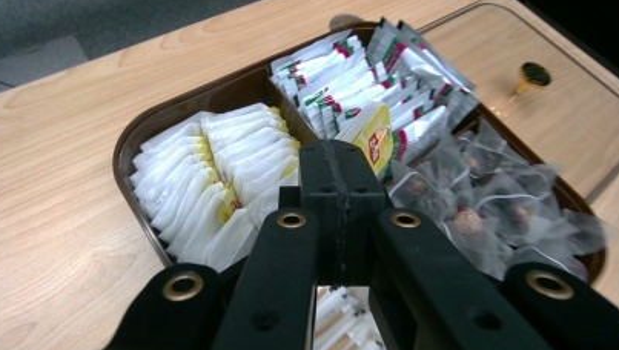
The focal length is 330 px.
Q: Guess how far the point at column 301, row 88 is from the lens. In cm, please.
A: Roughly 24.7 cm from the viewpoint.
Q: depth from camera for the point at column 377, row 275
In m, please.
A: Close to 0.085 m.
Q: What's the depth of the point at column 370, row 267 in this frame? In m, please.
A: Roughly 0.089 m from the viewpoint.
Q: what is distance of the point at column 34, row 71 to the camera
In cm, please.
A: Around 105.9 cm.
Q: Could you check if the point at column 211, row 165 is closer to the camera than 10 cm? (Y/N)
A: N
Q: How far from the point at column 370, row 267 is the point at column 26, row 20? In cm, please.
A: About 154.5 cm apart.
